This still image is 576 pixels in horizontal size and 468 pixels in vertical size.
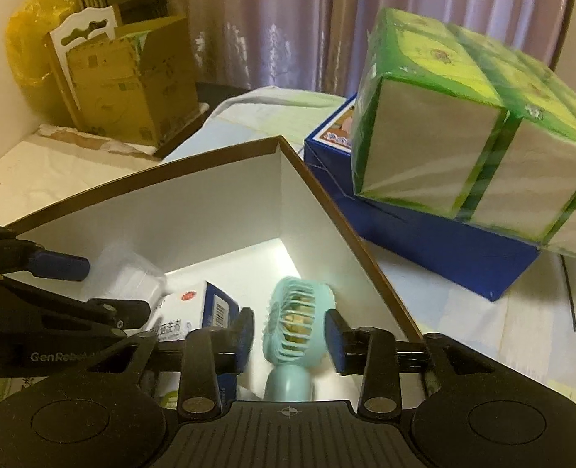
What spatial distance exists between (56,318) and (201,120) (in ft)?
3.87

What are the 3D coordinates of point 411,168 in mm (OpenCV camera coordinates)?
(78, -42, 184)

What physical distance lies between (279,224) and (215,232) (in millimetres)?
59

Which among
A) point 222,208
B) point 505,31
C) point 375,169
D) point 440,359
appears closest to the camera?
point 440,359

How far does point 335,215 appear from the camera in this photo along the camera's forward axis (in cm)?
17.4

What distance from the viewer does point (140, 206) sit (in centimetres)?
20.9

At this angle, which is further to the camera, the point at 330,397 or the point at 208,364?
the point at 330,397

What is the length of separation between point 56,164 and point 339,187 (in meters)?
1.05

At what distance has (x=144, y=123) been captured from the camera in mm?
885

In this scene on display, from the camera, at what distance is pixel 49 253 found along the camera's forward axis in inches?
6.38

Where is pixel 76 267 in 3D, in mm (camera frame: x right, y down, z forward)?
(-153, 24, 187)

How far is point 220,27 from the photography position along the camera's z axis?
4.081 ft

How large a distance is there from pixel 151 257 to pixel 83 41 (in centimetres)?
118.6

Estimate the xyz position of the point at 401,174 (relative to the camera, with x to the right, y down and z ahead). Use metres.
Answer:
(0.073, -0.039, 0.190)

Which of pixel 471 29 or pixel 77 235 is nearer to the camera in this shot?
pixel 77 235

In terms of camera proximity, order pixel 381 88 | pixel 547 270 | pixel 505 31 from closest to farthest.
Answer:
pixel 381 88, pixel 547 270, pixel 505 31

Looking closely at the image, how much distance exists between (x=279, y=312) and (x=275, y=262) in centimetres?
11.1

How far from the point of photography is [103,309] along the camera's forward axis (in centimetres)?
13.4

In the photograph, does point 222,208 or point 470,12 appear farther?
point 470,12

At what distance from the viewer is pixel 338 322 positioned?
0.375 ft

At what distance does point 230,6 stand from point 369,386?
5.130 ft

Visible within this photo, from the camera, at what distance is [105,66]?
75.2cm

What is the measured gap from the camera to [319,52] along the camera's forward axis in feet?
3.89
